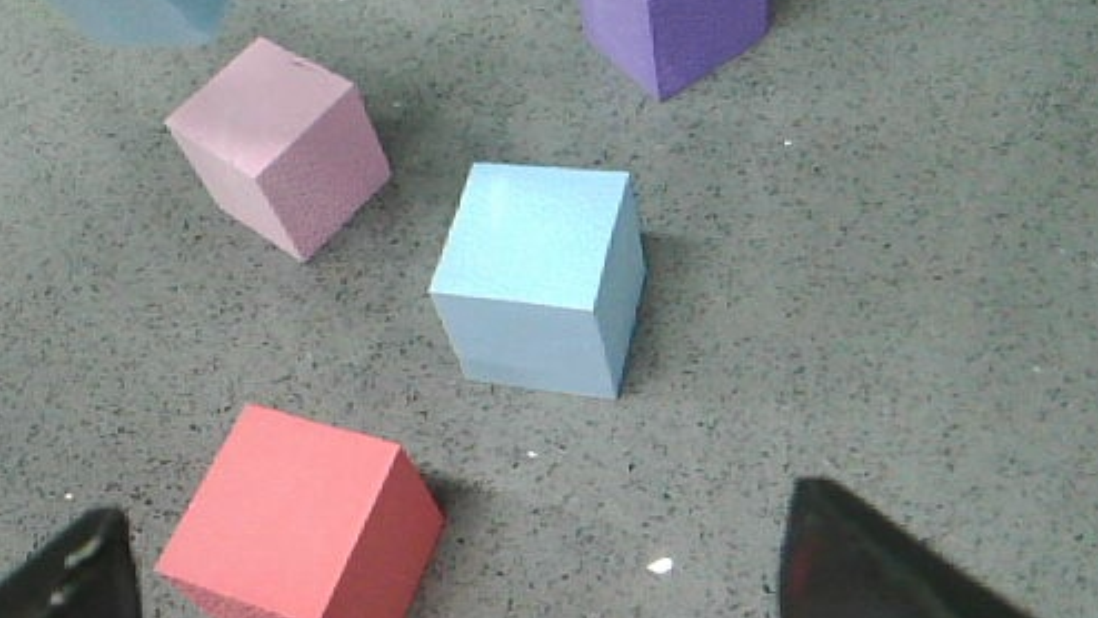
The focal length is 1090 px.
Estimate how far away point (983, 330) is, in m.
0.39
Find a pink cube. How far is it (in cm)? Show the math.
Position in the image: (274, 134)
Edge pixels: (217, 75), (353, 212)
Apparent span = sqrt((353 - 217)^2 + (212 - 75)^2) = 193 px
True span: about 8.3 cm
Depth = focal length * true span / apparent span = 1090 * 8.3 / 193 = 46.9 cm
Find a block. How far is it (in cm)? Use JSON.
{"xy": [305, 536], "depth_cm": 33.5}
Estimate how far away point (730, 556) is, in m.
0.36
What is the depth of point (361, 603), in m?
0.34
